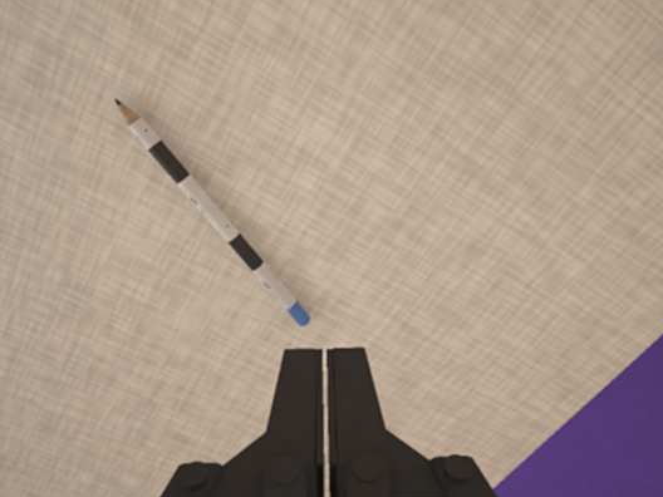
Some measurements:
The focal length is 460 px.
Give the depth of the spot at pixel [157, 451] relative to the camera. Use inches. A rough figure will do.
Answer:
About 11 in.
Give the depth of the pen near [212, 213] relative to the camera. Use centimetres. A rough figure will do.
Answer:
About 20 cm.
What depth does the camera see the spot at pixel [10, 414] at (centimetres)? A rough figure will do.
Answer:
About 26 cm.
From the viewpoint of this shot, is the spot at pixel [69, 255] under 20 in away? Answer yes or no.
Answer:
Yes.
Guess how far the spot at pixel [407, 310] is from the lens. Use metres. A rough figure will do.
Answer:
About 0.23 m.
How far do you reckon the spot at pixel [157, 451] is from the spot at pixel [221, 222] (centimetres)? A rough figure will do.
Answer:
About 16 cm.
